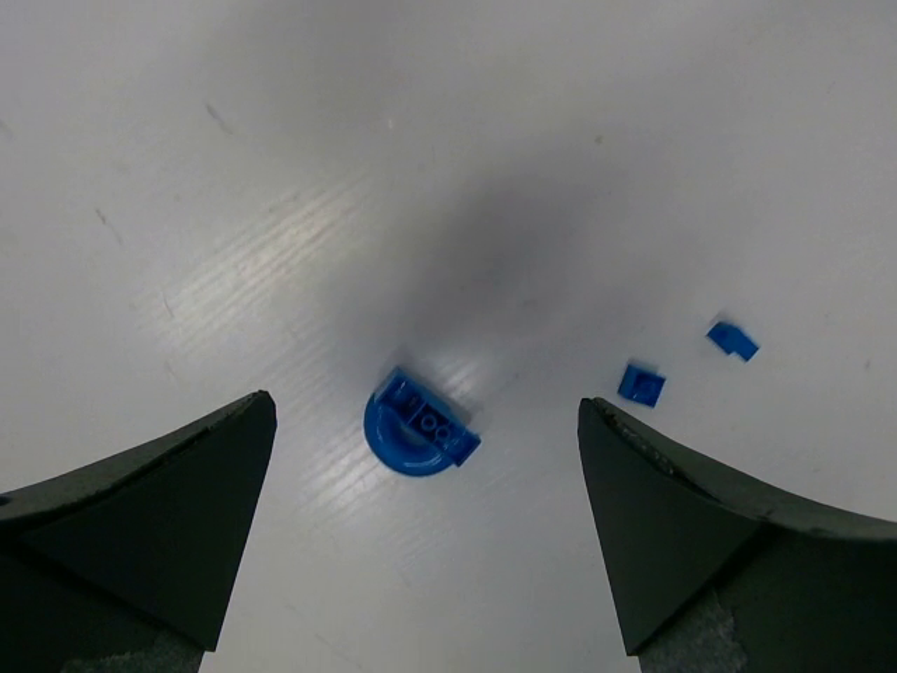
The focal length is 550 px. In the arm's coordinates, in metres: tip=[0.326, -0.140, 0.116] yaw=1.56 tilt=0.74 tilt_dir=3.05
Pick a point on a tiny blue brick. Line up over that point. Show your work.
Tiny blue brick: pixel (639, 386)
Where the gripper would land: (418, 347)
Error right in the image ~ 0.102 m
Error up in the image ~ -0.017 m
Image right, in the arm's axes = (cos(yaw), sin(yaw)) = (cos(1.56), sin(1.56)) = (0.011, 1.000)
Image up, in the arm's axes = (-sin(yaw), cos(yaw)) = (-1.000, 0.011)
Move = error right * image right + error up * image up = 0.102 * (0.011, 1.000) + (-0.017) * (-1.000, 0.011) = (0.018, 0.102) m
Goal = tip + move = (0.326, -0.140) + (0.018, 0.102) = (0.344, -0.038) m
Distance to move = sqrt(0.018**2 + 0.102**2) = 0.104 m
Lined up already (within 0.02 m)? 0.104 >= 0.02, so no
